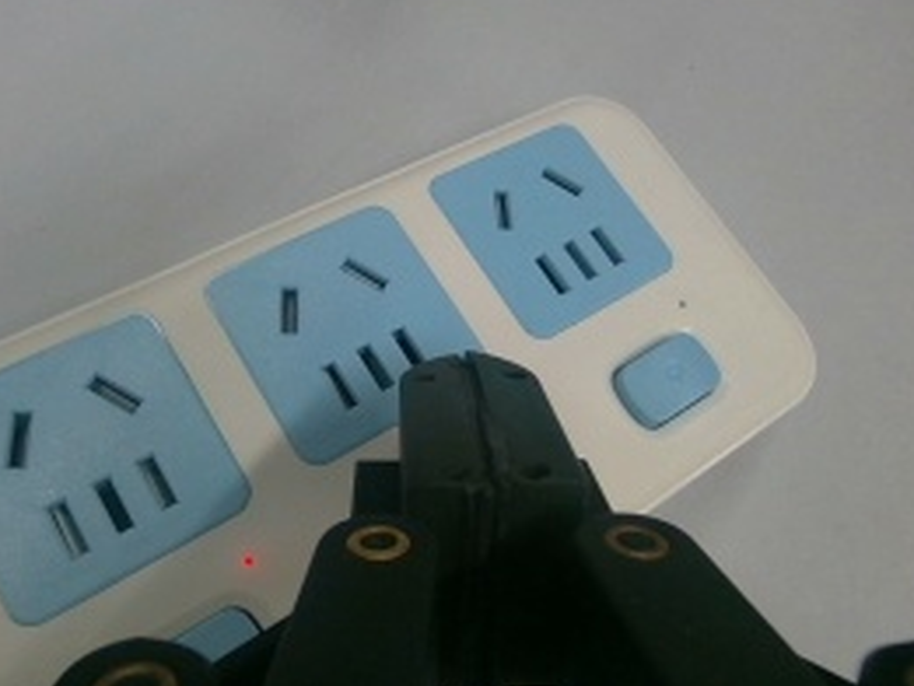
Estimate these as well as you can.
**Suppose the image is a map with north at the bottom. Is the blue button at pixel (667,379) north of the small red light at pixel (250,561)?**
No.

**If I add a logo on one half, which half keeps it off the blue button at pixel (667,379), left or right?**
Left.

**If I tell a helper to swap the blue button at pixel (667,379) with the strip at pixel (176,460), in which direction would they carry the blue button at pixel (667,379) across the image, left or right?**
Left.

